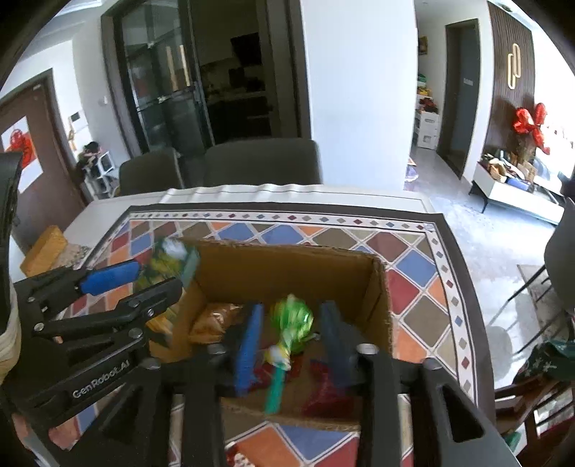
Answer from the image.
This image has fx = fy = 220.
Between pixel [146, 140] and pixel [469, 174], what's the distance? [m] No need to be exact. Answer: About 3.24 m apart.
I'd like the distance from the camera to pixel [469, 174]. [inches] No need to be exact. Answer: It's 70 in away.
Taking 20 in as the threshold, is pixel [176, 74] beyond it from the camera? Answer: Yes
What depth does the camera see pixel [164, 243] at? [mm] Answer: About 151 mm.
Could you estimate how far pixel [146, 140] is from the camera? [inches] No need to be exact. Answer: That's 56 in.
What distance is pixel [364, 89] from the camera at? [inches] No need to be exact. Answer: The depth is 36 in.
